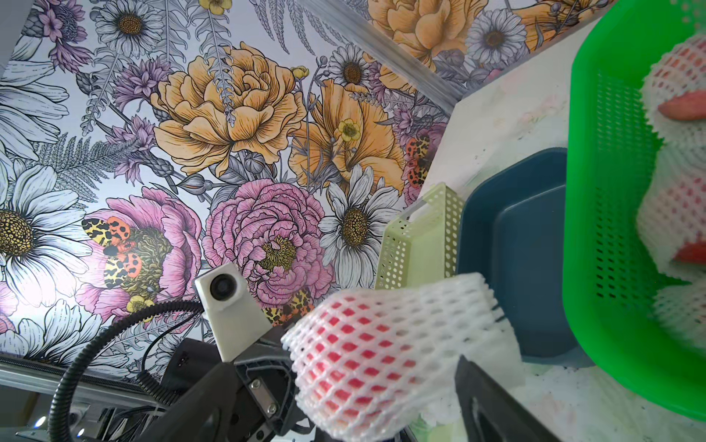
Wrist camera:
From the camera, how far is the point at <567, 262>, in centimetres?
21.5 centimetres or so.
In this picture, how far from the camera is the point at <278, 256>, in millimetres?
Maybe 660 millimetres.
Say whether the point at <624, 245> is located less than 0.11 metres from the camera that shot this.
Nope.
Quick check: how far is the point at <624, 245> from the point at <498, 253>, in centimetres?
roughly 17.5 centimetres
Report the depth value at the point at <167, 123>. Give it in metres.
That's 0.580 metres.
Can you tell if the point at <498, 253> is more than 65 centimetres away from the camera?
Nope.
